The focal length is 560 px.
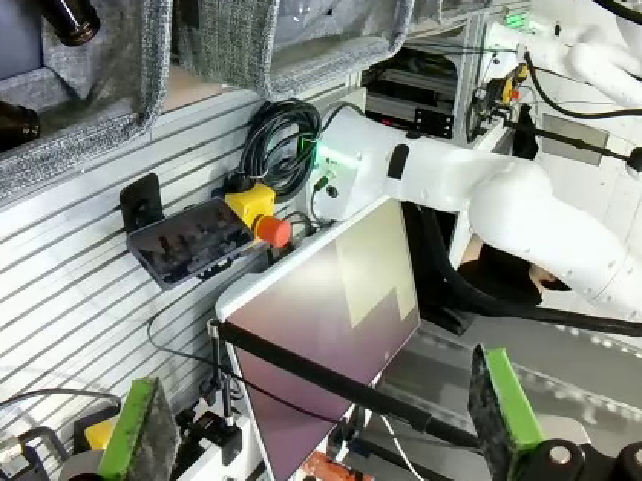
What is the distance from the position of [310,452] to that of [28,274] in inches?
25.68

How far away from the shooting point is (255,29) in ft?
1.081

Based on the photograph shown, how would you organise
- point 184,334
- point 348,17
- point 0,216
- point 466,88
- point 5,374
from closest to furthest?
point 0,216 < point 5,374 < point 348,17 < point 184,334 < point 466,88

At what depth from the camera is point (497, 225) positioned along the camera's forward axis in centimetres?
80.3

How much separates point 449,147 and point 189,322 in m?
0.486

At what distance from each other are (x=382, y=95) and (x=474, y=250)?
0.753 m

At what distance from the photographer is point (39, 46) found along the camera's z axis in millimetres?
285

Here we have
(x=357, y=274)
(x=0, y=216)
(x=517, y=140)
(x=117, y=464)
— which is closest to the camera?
(x=117, y=464)

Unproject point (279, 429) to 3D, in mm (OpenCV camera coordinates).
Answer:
(-68, 316, 890)

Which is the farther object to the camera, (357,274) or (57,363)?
(357,274)

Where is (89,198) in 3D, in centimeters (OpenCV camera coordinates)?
(-24.4, -4.4, 55.0)

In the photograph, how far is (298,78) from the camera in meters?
0.410

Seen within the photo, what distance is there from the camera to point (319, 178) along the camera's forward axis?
91.9cm

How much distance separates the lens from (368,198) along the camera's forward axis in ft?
3.082

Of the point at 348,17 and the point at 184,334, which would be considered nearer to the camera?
the point at 348,17

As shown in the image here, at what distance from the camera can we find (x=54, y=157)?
256 millimetres

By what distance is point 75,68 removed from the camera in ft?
0.996

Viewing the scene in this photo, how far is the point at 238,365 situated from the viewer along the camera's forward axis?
2.598 ft

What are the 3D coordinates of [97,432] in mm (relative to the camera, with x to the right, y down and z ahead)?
(-276, 240, 623)

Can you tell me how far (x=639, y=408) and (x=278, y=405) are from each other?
3.779 m

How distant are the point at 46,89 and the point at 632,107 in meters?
2.069

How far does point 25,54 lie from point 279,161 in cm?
55.7

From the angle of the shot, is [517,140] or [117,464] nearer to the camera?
[117,464]
